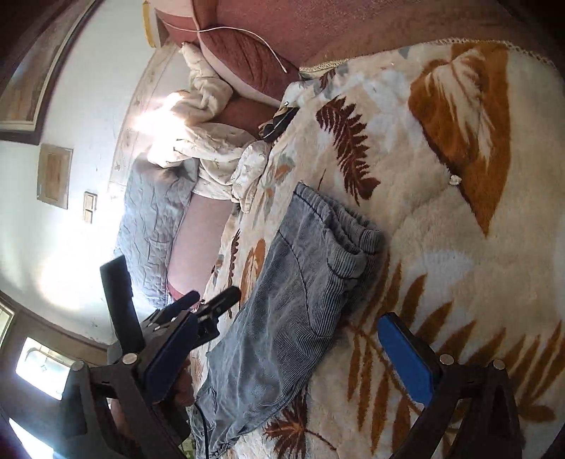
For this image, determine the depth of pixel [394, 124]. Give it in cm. 14.6
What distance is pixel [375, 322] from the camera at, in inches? 4.9
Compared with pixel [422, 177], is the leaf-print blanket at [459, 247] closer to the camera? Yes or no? Yes.
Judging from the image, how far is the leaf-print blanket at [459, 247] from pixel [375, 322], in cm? 7.0
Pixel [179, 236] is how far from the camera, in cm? 69.1
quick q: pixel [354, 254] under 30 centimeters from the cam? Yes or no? Yes.
